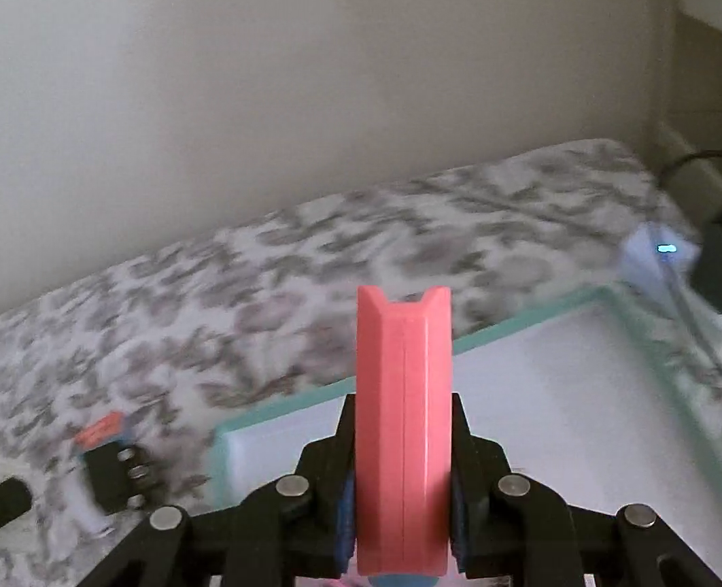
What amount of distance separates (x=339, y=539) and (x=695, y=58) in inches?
22.78

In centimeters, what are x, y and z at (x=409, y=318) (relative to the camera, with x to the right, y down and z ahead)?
(1.0, 0.5, 8.8)

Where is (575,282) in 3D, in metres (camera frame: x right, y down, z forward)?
(0.170, -0.009, 0.301)

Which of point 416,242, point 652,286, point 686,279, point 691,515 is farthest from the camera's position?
point 416,242

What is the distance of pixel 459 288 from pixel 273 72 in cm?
31.3

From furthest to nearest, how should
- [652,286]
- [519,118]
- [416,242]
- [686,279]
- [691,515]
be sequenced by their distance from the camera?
[519,118] > [416,242] > [652,286] > [686,279] > [691,515]

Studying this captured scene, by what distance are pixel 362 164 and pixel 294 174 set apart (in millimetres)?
85

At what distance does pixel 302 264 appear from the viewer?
41.1 centimetres

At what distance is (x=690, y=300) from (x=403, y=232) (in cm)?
26.2

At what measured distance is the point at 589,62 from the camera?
385 millimetres

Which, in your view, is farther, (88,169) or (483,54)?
(88,169)

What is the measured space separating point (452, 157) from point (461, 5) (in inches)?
7.44

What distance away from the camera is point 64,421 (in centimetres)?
36.6

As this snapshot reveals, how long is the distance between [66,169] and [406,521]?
2.063ft

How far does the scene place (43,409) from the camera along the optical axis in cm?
39.4

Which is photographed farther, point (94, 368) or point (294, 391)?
point (94, 368)

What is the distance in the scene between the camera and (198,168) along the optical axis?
1.610ft

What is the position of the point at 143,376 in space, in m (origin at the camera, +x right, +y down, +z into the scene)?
(-0.219, 0.082, 0.375)

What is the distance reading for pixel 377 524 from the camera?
83mm

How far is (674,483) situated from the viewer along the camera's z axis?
0.587ft

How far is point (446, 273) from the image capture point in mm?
348

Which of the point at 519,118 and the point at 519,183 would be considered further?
the point at 519,118

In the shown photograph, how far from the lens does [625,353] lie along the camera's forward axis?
9.59 inches
